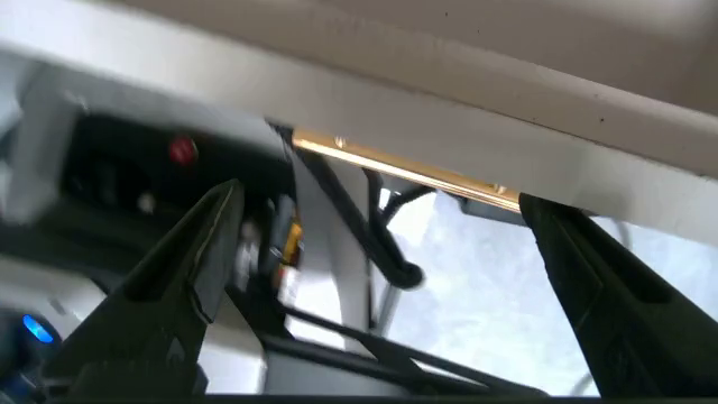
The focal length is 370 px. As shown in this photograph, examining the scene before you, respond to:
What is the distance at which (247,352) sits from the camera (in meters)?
0.233

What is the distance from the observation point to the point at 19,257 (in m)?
0.219

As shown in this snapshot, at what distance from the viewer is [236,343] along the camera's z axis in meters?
0.233

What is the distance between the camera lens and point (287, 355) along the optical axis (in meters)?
0.233

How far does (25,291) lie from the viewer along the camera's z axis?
0.716ft

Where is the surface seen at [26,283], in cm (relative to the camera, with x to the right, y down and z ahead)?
(-19.9, 5.1, 21.7)

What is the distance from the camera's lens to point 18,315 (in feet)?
0.752

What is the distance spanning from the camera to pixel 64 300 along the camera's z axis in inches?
8.75

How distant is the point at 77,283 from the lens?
0.222m

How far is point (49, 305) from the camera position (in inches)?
8.78
